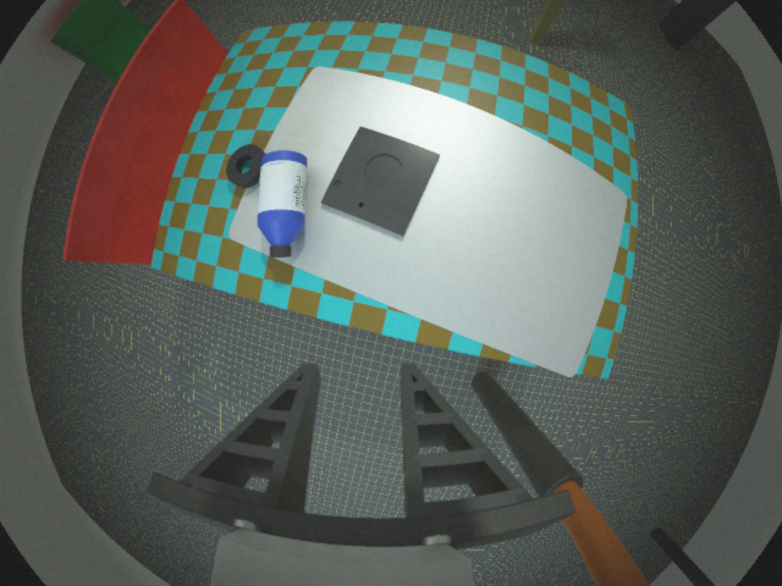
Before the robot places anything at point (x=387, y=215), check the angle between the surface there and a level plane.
0°
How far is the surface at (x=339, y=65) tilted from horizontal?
1°
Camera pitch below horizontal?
86°
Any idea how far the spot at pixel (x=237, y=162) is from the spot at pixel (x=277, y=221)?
0.163 m
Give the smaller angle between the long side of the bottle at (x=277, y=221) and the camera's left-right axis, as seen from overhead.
89°
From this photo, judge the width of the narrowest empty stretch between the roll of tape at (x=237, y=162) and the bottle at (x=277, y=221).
0.015 m
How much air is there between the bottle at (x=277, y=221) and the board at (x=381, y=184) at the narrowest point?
0.022 m
